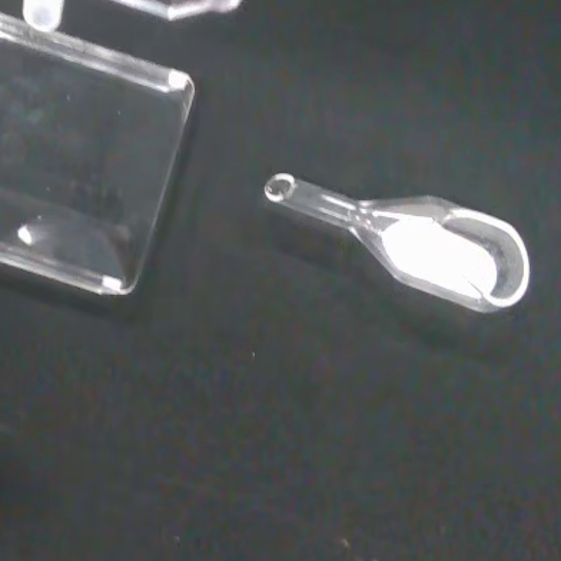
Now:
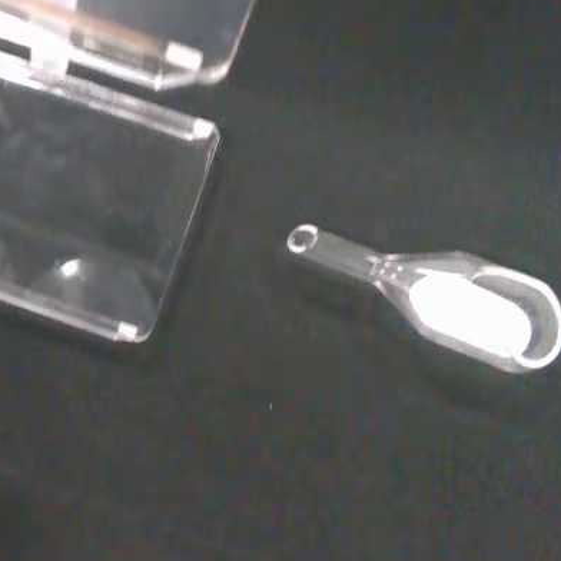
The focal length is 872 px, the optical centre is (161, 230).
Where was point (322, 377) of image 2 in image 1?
[302, 322]
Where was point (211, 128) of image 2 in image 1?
[186, 79]
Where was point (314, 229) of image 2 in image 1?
[290, 178]
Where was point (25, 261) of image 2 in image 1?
[2, 219]
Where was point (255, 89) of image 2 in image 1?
[226, 43]
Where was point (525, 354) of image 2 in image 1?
[493, 293]
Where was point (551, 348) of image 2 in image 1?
[517, 287]
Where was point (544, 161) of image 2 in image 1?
[505, 108]
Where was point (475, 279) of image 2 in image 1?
[445, 223]
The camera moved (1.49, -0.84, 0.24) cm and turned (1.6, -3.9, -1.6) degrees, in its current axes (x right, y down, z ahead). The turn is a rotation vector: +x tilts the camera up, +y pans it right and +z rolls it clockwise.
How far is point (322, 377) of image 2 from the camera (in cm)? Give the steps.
In image 1: (302, 322)
Lens distortion: small
Without the rotation = (302, 322) rotated by (-1.6, 3.9, 1.6) degrees = (361, 353)
Parallax in x = 361 - 322 = 39 px
Pixels from centre = 361 - 161 = 200 px
Depth = (focal length · move right - pixels from centre · move ahead) / parallax = (872 · 1.49 - 200 · 0.24) / 39 = (1299.28 - 48) / 39 = 1251.28 / 39 = 32.1 cm
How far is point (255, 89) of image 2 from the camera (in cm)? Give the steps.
In image 1: (226, 43)
Lens distortion: small
Without the rotation = (226, 43) rotated by (-1.6, 3.9, 1.6) degrees = (290, 70)
Parallax in x = 290 - 255 = 35 px
Pixels from centre = 290 - 161 = 129 px
Depth = (focal length · move right - pixels from centre · move ahead) / parallax = (872 · 1.49 - 129 · 0.24) / 35 = (1299.28 - 30.96) / 35 = 1268.32 / 35 = 36.2 cm
